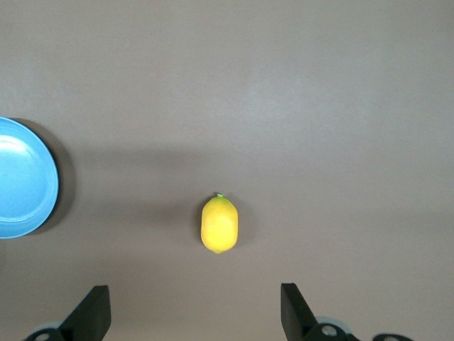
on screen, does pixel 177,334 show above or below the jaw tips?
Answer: Below.
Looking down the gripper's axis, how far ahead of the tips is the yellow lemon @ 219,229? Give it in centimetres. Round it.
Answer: About 26 cm.
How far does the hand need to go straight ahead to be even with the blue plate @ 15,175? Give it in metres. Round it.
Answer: About 0.32 m.
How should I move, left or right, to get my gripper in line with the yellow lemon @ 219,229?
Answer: Right.
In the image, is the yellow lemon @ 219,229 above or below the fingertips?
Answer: Above.
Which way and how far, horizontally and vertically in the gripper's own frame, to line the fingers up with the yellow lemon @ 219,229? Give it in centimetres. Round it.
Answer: 2 cm to the right; 4 cm down.
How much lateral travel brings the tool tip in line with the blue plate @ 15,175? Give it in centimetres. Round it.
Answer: 31 cm to the left.
